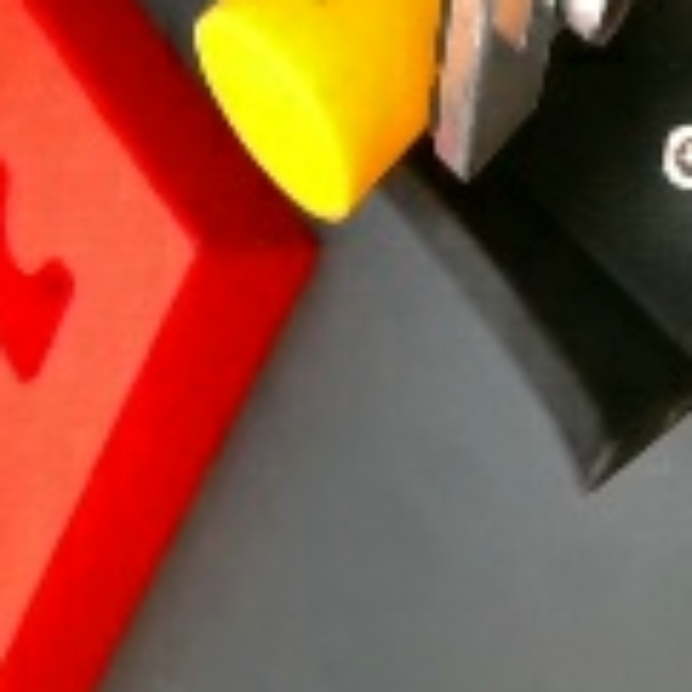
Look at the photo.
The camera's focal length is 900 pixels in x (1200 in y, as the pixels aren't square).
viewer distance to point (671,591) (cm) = 19.5
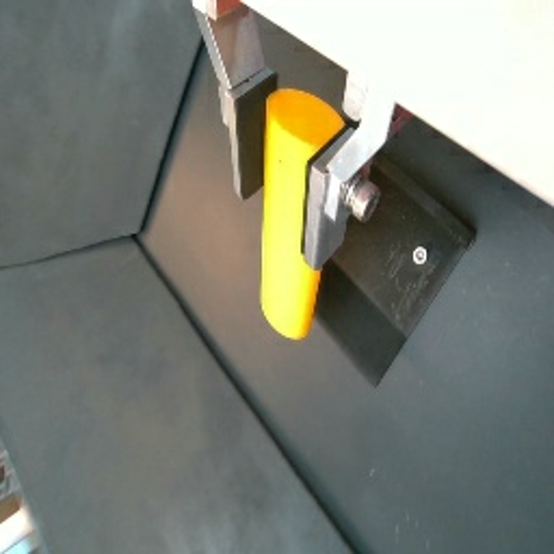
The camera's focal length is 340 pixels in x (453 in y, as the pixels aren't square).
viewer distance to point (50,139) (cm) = 36.5
